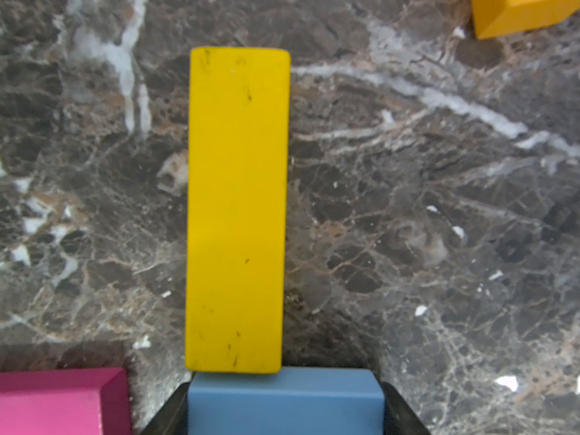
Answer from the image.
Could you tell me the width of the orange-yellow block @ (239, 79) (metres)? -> 0.029
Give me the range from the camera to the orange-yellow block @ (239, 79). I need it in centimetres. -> 8.0
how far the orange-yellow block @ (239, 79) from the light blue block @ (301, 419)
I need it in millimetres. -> 97
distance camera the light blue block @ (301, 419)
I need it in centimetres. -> 8.3
